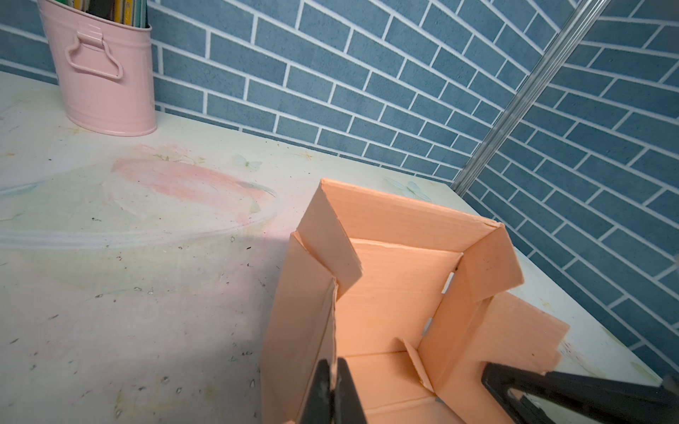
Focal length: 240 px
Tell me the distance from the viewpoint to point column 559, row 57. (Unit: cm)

Approximately 57.0 centimetres.

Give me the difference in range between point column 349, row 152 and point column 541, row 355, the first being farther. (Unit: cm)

Depth difference is 43.5 centimetres.

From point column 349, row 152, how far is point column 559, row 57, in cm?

Looks like 54.2 centimetres.

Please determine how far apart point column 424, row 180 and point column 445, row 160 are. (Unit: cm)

Approximately 8.9 centimetres.

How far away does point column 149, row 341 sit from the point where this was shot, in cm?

16.2 centimetres or so.

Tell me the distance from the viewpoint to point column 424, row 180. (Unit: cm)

Looks like 69.0 centimetres.

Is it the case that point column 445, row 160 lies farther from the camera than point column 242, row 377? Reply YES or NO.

YES.

